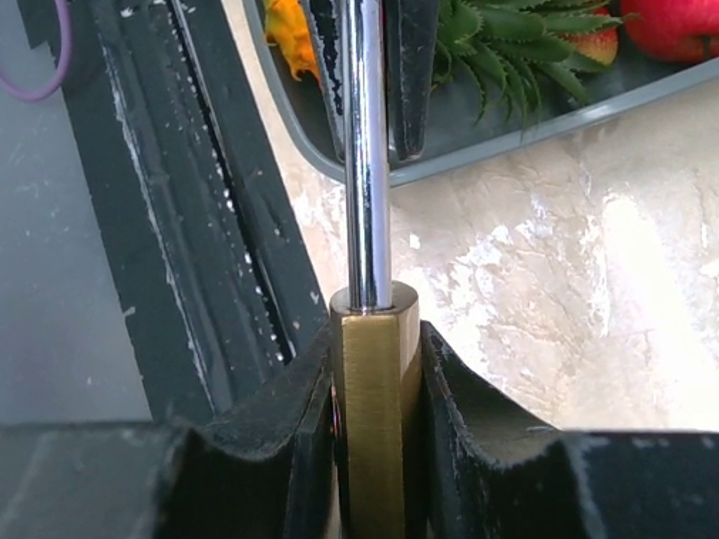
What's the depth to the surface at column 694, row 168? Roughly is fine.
30cm.
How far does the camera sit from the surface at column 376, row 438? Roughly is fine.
9cm.
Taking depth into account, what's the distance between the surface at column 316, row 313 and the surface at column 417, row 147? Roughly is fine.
27cm.
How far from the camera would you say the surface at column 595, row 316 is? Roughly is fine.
32cm.
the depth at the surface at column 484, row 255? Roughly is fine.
34cm.
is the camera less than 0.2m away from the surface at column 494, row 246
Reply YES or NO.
NO.
